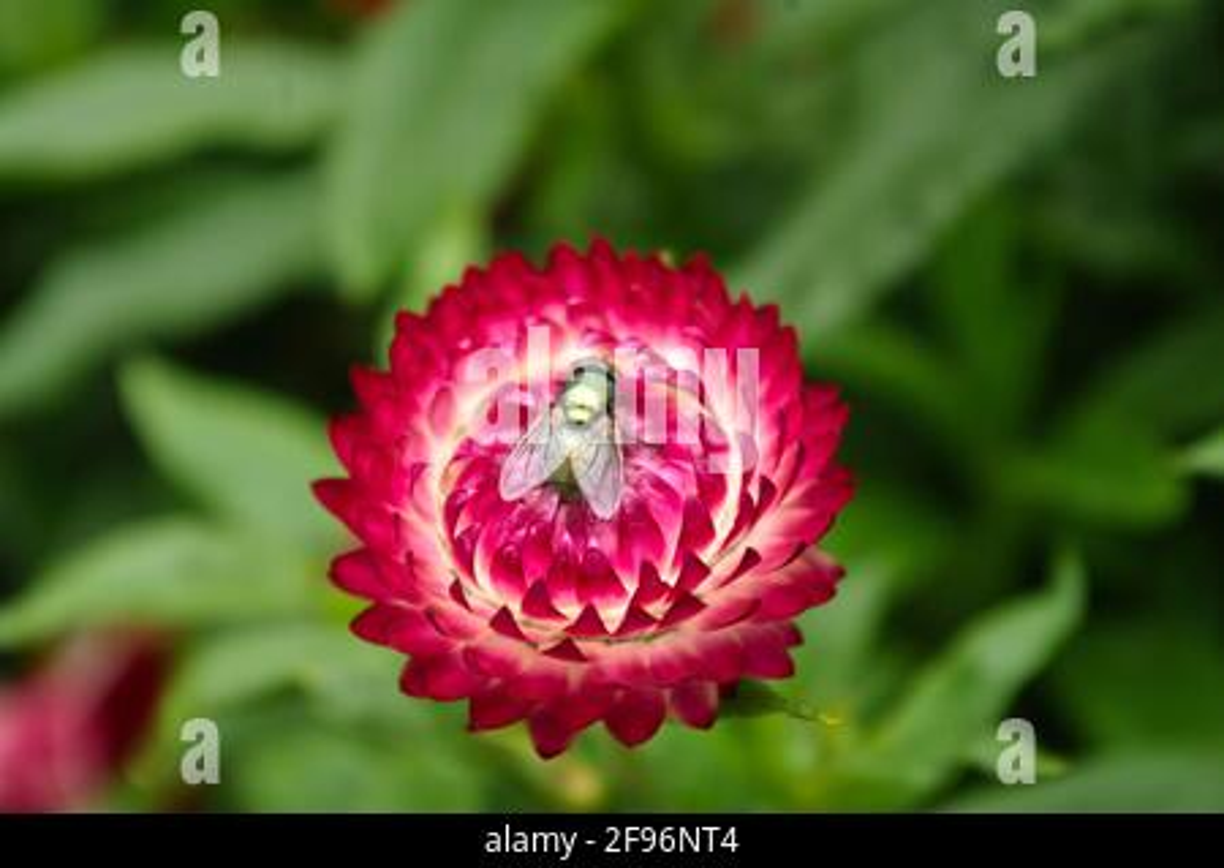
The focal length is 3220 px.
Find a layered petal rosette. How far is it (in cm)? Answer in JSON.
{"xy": [578, 504], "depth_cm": 22.4}
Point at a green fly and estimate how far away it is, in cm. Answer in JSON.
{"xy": [572, 444], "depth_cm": 22.3}
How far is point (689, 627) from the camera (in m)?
0.220
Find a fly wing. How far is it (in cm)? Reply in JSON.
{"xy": [599, 469], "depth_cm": 22.3}
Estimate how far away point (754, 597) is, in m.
0.220
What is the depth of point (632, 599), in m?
0.217
